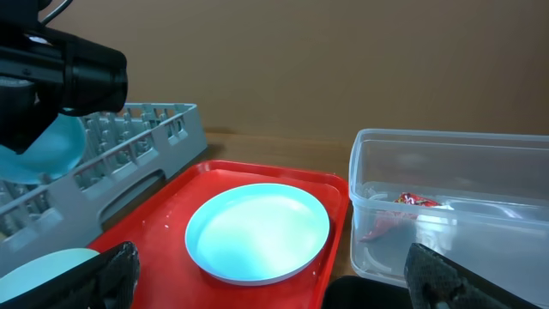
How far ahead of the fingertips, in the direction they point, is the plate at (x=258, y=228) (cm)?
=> 22.8
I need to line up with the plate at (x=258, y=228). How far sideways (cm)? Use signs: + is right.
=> -2.0
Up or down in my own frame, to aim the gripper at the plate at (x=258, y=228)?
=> down
